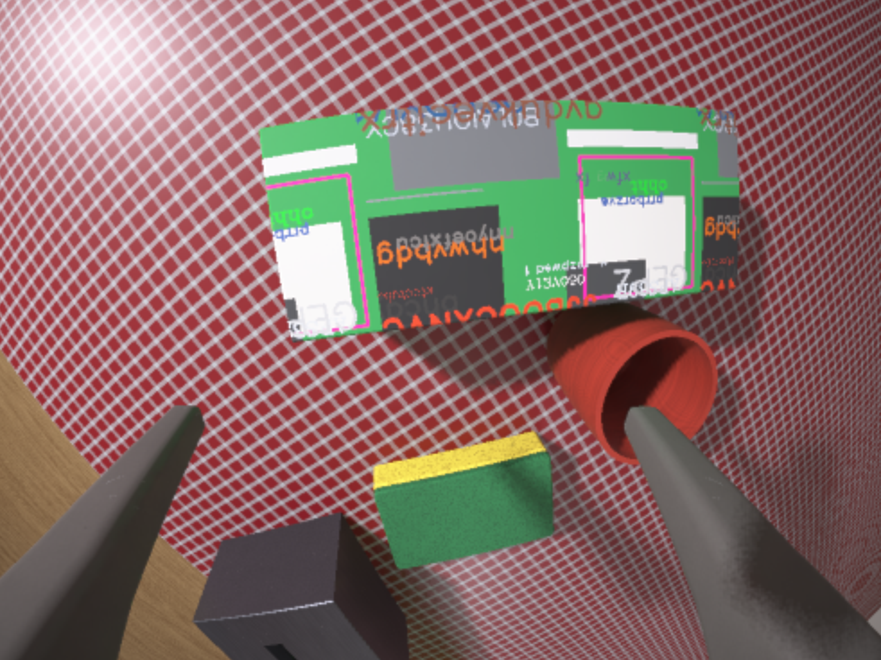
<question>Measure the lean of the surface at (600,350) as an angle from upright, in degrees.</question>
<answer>1</answer>
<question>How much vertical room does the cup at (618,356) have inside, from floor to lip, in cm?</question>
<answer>7.0</answer>
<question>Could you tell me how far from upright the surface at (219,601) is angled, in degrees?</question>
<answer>0</answer>
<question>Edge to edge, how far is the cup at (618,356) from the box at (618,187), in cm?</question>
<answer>1.5</answer>
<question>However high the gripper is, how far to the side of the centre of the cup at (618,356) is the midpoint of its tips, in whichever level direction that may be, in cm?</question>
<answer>11.4</answer>
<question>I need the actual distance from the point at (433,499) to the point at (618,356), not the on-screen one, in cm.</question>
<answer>12.8</answer>
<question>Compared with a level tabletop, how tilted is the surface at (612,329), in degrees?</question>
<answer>88</answer>
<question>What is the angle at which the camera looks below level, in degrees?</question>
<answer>71</answer>
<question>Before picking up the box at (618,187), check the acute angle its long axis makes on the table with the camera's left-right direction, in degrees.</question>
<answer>5</answer>
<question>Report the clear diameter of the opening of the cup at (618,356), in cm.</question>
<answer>5.9</answer>
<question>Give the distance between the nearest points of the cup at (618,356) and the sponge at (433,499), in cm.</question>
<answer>3.0</answer>
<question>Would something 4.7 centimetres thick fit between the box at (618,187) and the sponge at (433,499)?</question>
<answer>Yes.</answer>
